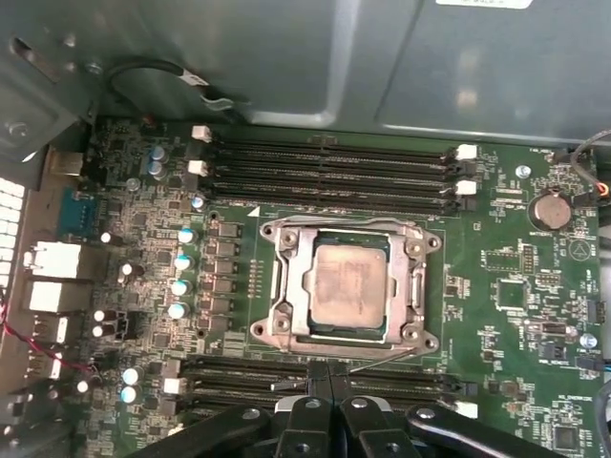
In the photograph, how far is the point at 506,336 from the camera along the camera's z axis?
8.18 inches

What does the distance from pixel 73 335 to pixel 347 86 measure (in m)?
0.192

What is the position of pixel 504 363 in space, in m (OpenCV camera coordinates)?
(0.110, 0.071, 0.206)

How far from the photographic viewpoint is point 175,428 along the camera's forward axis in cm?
19.9

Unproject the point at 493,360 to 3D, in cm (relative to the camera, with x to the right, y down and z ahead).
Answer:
(10.4, 7.0, 20.6)

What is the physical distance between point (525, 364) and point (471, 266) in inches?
2.35

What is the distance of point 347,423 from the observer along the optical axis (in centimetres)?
10.3

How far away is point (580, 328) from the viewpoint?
20.8 cm

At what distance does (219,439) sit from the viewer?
92 mm

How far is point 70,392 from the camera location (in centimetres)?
20.3

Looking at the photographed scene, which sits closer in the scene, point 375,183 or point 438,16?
point 438,16

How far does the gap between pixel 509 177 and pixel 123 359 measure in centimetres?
24.3

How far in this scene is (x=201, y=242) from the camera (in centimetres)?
21.6

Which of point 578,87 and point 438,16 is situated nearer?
point 438,16

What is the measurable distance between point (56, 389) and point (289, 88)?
7.77 inches

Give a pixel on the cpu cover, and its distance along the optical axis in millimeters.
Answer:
(287,287), 206 millimeters

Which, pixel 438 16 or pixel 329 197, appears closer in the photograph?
pixel 438 16

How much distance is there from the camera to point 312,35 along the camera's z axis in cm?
15.1
